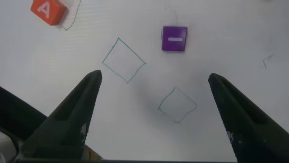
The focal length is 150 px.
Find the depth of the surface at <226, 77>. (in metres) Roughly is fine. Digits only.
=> 0.21
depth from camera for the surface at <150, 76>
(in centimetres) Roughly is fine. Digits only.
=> 22
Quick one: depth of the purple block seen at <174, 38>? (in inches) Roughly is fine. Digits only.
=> 7
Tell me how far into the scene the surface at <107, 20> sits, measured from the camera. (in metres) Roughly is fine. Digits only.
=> 0.20
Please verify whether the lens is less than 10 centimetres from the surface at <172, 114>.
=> no
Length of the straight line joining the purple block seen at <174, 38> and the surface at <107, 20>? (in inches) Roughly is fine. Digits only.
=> 4
